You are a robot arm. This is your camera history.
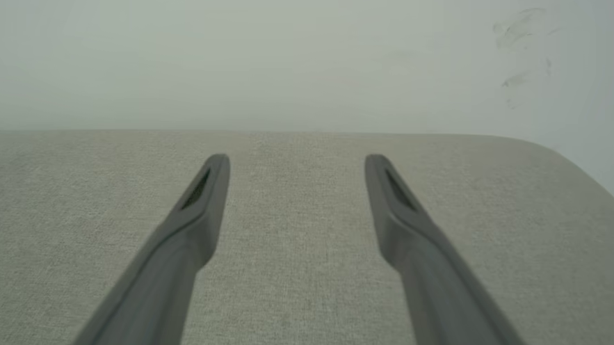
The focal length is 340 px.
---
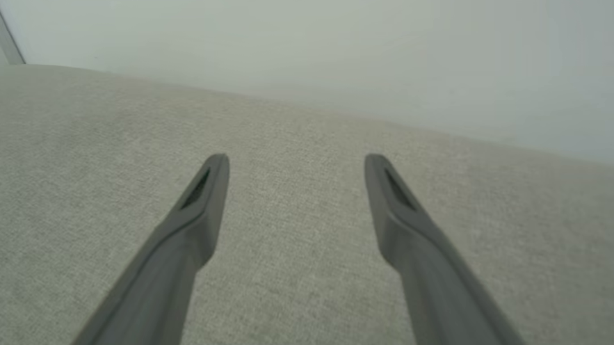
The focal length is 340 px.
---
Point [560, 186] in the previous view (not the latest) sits 15.1 in from the camera.
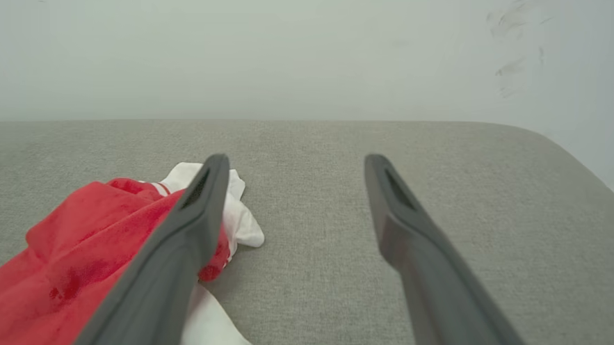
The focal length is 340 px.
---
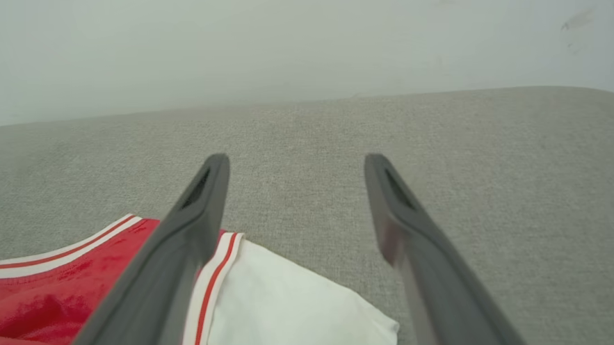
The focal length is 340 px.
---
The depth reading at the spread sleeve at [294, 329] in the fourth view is 8.3 in.
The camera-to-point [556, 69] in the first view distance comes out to 23.3 in.
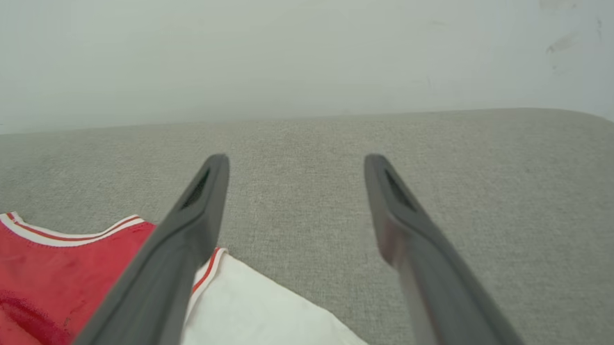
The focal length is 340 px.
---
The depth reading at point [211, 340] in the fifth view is 8.5 in.
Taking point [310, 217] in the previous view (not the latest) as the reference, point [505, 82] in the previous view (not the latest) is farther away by 12.4 in.
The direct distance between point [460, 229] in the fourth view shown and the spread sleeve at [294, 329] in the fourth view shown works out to 5.5 in.
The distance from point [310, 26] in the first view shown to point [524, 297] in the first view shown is 18.9 in.
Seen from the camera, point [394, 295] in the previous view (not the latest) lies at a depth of 8.9 in.
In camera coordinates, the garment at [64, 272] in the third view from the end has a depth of 7.5 in.
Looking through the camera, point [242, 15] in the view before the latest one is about 21.6 in away.
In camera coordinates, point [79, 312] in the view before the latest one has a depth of 8.3 in.
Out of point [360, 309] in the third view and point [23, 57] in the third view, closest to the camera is point [360, 309] in the third view.
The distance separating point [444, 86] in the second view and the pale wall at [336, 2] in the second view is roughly 7.1 in.
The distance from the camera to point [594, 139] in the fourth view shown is 12.9 in.
